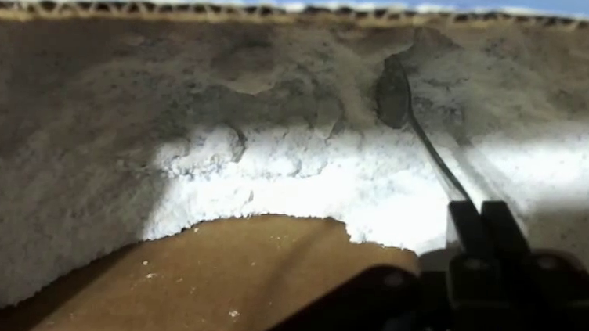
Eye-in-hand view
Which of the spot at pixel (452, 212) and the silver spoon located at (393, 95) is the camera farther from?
silver spoon located at (393, 95)

